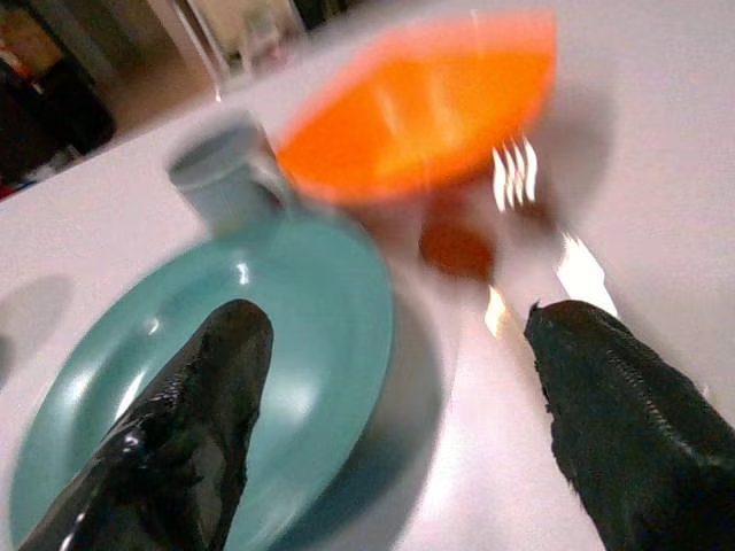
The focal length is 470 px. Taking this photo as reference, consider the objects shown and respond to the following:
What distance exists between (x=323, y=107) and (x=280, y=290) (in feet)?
0.543

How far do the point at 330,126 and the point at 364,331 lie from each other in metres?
0.201

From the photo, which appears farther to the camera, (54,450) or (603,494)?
(54,450)

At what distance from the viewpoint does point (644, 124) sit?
11.54 inches

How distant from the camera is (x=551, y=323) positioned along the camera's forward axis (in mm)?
91

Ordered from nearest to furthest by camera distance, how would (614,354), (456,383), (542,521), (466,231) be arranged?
(614,354) → (542,521) → (456,383) → (466,231)

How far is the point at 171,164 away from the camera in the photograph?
1.109ft

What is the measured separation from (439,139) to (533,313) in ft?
0.944

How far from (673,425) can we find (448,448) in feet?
0.504

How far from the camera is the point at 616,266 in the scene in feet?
0.771

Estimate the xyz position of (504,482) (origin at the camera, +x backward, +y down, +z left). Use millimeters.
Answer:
(-187, 85, -55)

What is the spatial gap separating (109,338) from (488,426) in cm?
25.4

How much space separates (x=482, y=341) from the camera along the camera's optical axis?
233mm

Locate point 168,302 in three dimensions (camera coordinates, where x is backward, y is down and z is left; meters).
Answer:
(-0.325, 0.022, 0.140)

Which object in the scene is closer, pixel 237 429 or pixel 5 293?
pixel 237 429

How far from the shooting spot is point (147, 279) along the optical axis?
33.5 centimetres

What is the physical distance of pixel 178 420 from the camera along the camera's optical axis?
64 mm

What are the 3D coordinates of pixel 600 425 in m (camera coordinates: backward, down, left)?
(-0.076, 0.025, -0.038)

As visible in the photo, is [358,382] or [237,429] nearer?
[237,429]

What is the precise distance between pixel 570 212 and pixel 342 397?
16.6 centimetres

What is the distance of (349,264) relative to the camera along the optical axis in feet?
0.863

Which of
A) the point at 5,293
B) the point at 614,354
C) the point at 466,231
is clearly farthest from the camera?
the point at 5,293

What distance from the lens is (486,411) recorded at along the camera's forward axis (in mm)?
208
